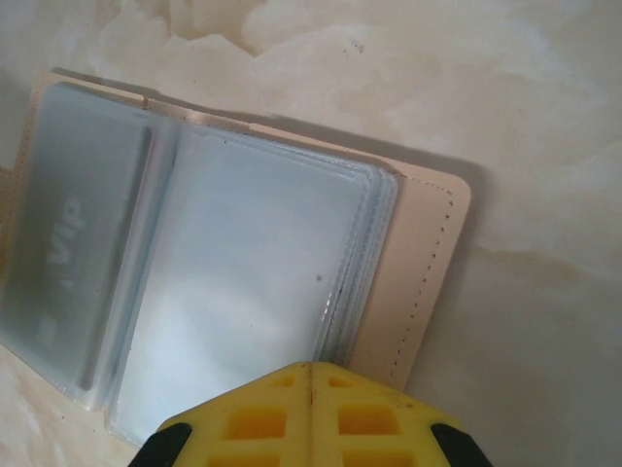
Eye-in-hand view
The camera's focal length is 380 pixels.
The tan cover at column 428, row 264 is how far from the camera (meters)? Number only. 0.089
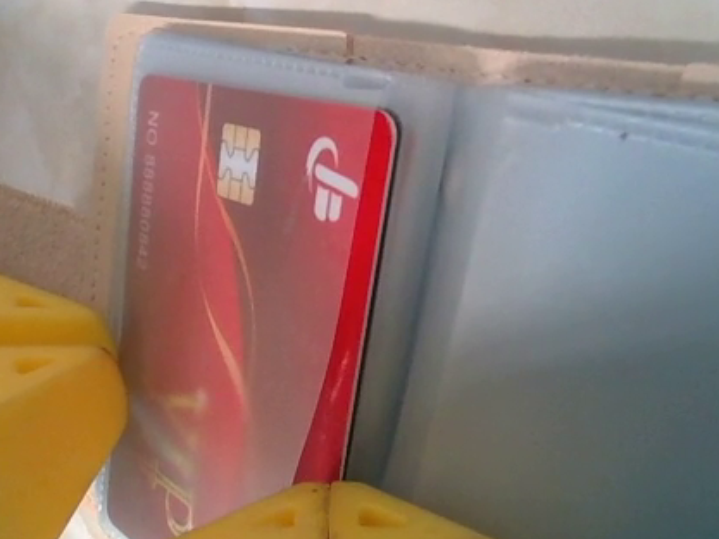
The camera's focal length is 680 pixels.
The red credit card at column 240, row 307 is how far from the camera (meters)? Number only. 0.100
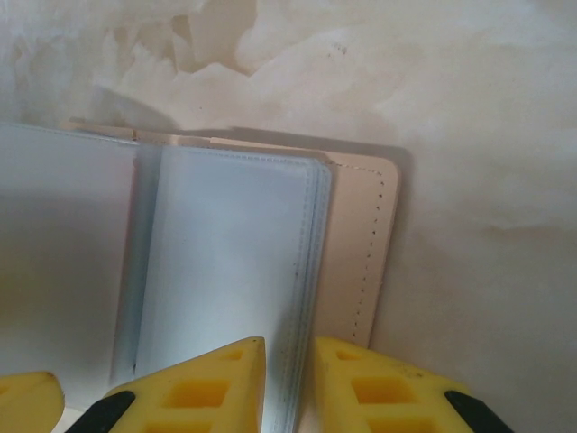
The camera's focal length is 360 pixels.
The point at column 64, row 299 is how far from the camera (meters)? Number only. 0.125
